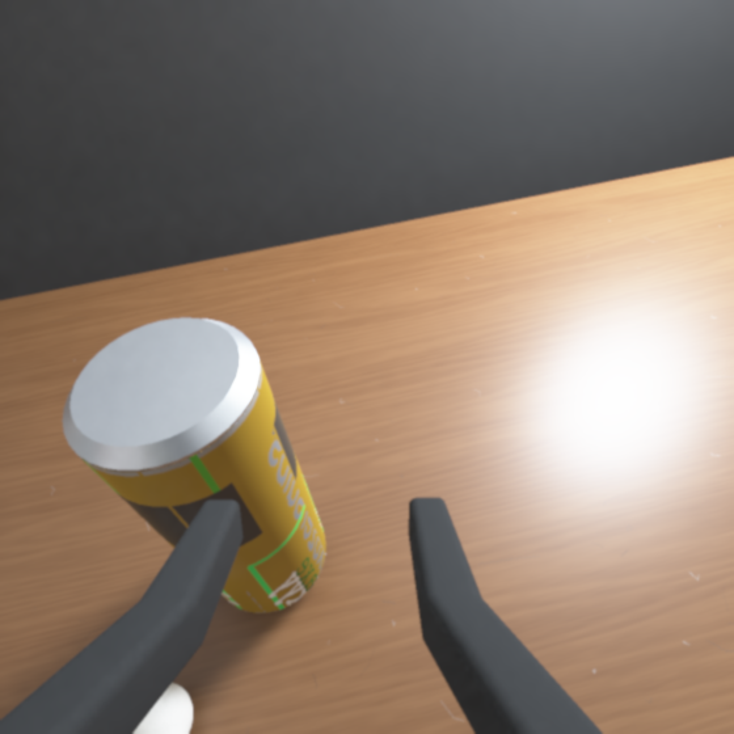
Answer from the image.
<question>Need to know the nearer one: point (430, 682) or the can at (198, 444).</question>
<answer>The can at (198, 444)</answer>
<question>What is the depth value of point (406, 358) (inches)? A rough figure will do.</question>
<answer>~12 inches</answer>
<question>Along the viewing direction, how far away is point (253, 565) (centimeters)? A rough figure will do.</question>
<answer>~17 centimeters</answer>
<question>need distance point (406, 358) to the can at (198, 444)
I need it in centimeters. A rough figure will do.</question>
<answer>~20 centimeters</answer>
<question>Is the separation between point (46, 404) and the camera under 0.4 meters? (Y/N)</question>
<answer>Y</answer>
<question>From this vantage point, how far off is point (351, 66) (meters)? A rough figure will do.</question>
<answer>~0.48 meters</answer>
